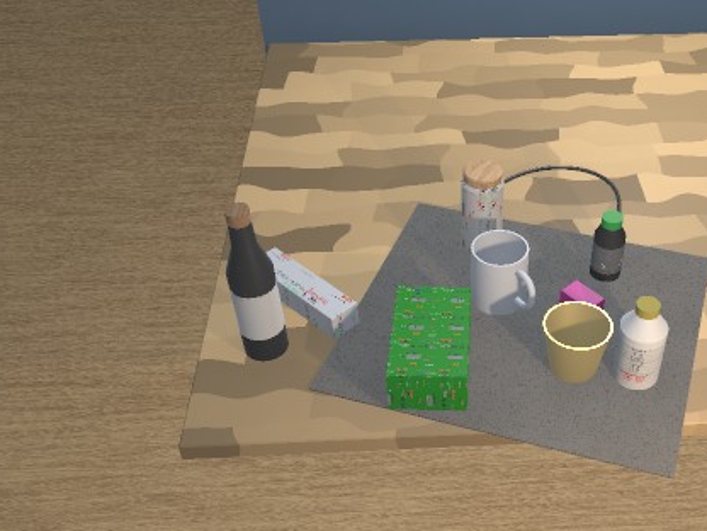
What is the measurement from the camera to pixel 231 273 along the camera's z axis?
1.119 metres

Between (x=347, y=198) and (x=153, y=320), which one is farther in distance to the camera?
(x=153, y=320)

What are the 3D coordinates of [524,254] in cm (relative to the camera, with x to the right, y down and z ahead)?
(24.0, -1.6, 121.9)

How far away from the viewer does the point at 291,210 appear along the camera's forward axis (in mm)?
1462

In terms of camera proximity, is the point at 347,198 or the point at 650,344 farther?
the point at 347,198

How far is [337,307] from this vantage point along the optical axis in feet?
3.980

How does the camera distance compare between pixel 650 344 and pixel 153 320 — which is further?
pixel 153 320

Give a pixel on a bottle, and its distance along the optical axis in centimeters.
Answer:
(254, 288), 112.1 centimeters

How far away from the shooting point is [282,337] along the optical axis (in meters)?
1.199

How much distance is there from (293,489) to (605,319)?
1.140 meters

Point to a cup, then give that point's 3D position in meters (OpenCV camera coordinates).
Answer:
(580, 332), at (0.303, 0.089, 1.145)

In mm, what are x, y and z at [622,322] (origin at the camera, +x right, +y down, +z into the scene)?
(337, 71, 1068)

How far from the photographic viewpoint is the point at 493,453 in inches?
81.11

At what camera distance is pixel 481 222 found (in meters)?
1.287

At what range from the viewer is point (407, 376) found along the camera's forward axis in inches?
42.17

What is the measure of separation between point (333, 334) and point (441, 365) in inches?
7.58

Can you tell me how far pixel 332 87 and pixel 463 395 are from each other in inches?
34.08

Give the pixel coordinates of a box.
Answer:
[429,349]

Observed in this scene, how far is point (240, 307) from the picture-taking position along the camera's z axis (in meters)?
1.147

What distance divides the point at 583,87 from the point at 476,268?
67.4 centimetres
